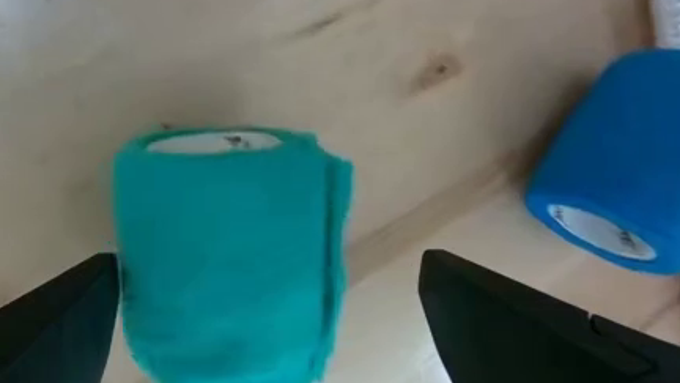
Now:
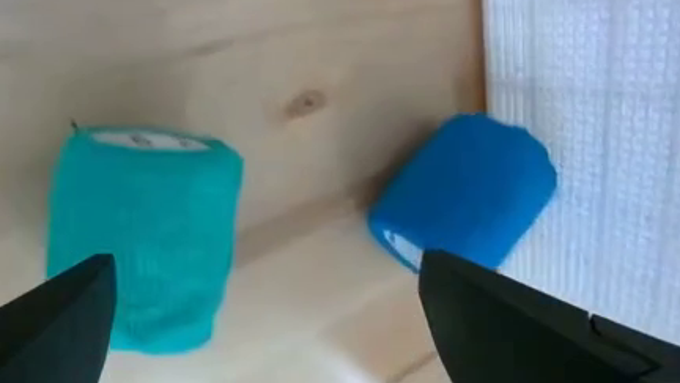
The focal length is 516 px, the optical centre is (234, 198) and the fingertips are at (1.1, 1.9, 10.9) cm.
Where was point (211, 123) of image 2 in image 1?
[330, 109]
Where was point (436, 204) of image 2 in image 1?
[611, 164]
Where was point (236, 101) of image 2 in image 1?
[356, 78]
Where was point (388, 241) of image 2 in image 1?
[553, 218]
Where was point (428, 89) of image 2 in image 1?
[582, 30]
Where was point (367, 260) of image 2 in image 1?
[530, 244]
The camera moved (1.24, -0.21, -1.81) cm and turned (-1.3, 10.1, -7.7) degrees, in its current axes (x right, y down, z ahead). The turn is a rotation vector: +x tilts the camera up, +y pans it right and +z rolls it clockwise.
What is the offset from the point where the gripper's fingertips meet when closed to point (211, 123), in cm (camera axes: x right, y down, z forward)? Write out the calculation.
Match in image 1: (330, 109)
Lens distortion: small
With the camera's turn undone = (330, 109) rotated by (1.3, -10.1, 7.7) degrees = (250, 106)
Disparity in x = 250 - 211 = 39 px
Pixels from centre = 250 - 234 = 16 px
Depth = (focal length · move right - pixels from centre · move ahead) / disparity = (516 · 1.24 - 16 · (-1.81)) / 39 = (639.84 - (-28.96)) / 39 = 668.8 / 39 = 17.1 cm
Right of the camera = (x - centre x) · depth / focal length = (211 - 234) · 17.1 / 516 = -0.8 cm
Down from the camera = (y - centre y) · depth / focal length = (123 - 198) · 17.1 / 516 = -2.5 cm
From the fingertips = (right, down, depth) - fingertips = (-0.8, -2.5, 17.1) - (1.1, 1.9, 10.9) = (-1.9, -4.4, 6.2) cm
Between the fingers? no
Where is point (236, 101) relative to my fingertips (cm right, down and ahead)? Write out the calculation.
Match in image 1: (356, 78)
Lens distortion: small
With the camera's turn undone = (356, 78) rotated by (1.3, -10.1, 7.7) degrees = (279, 80)
Disparity in x = 279 - 236 = 43 px
Pixels from centre = 279 - 234 = 45 px
Depth = (focal length · move right - pixels from centre · move ahead) / disparity = (516 · 1.24 - 45 · (-1.81)) / 43 = (639.84 - (-81.45)) / 43 = 721.29 / 43 = 16.8 cm
Right of the camera = (x - centre x) · depth / focal length = (236 - 234) · 16.8 / 516 = 0.1 cm
Down from the camera = (y - centre y) · depth / focal length = (101 - 198) · 16.8 / 516 = -3.2 cm
From the fingertips = (right, down, depth) - fingertips = (0.1, -3.2, 16.8) - (1.1, 1.9, 10.9) = (-1.0, -5.1, 5.9) cm
Between the fingers? no
